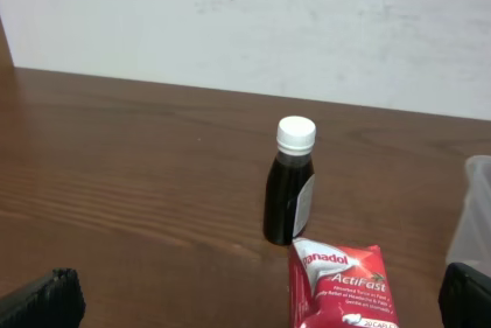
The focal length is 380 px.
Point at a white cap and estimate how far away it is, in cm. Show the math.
Position in the image: (297, 128)
Endpoints: (296, 116), (296, 154)
Apparent size = 154 − 116 = 38 px
Actual size ≈ 3.1 cm
Distance = focal length × actual size ÷ apparent size = 380 × 3.1 ÷ 38 = 31.0 cm
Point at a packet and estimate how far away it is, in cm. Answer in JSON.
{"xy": [344, 318], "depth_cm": 23.8}
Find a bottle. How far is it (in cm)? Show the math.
Position in the image: (289, 186)
Endpoints: (268, 177), (313, 184)
Apparent size = √((313 − 268)² + (184 − 177)²) = 46 px
Actual size ≈ 3.8 cm
Distance = focal length × actual size ÷ apparent size = 380 × 3.8 ÷ 46 = 31.4 cm
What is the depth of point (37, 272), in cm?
30.3
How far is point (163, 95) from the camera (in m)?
0.613
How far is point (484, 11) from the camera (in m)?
0.507
